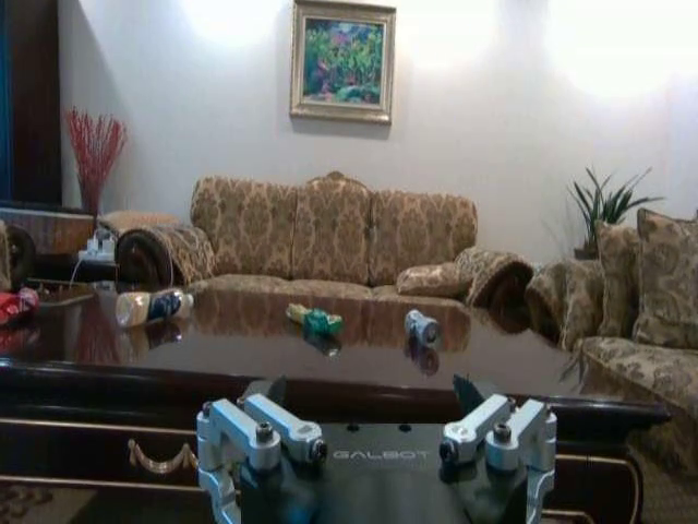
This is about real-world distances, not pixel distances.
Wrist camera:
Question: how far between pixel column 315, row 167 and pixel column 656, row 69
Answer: about 2.70 m

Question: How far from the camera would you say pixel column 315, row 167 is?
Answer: about 2.82 m

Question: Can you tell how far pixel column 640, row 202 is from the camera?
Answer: about 2.72 m

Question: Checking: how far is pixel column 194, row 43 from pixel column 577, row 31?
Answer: about 2.97 m

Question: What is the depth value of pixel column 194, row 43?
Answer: about 2.75 m

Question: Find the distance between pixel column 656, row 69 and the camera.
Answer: about 2.72 m

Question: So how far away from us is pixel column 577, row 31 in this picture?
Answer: about 2.71 m

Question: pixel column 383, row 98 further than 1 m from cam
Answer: yes

